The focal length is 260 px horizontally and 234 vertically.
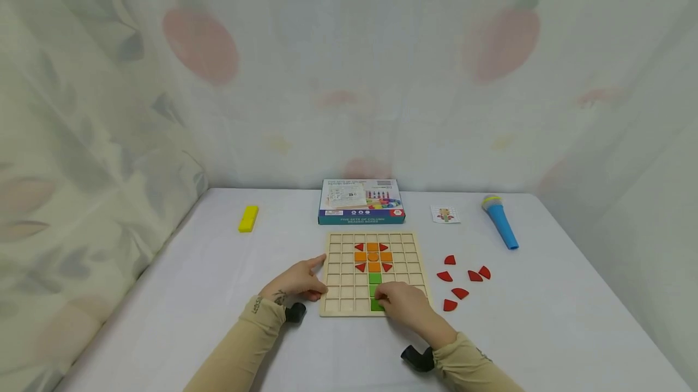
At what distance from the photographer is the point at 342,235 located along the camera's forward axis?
645 millimetres

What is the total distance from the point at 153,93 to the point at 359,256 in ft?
1.94

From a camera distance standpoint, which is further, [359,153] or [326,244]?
[359,153]

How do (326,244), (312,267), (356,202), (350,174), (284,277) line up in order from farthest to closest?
(350,174) > (356,202) > (326,244) > (312,267) > (284,277)

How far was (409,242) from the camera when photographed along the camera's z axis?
2.066 feet

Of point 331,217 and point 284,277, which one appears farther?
point 331,217

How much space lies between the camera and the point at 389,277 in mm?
557

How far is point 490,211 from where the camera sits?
2.305 feet

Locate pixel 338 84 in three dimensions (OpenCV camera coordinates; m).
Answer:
(-0.040, -0.276, 0.570)

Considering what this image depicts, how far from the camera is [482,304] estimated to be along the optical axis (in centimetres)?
51.8

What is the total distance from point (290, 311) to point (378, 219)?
31.6cm

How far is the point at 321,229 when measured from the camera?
0.66 m

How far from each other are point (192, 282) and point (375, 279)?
15.49 inches

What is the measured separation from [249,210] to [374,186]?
1.199 feet

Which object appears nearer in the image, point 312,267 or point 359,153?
point 312,267

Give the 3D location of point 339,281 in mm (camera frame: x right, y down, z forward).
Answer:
(-36, 203, 544)

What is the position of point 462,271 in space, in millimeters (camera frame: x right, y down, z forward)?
(240, 188, 574)

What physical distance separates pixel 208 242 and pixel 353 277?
370 millimetres

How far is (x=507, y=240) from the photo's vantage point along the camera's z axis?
2.069 feet

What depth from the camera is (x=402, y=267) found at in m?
0.58

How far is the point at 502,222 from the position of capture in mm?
664

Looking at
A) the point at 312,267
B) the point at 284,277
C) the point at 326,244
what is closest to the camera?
the point at 284,277

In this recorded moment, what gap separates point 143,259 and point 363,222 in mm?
510
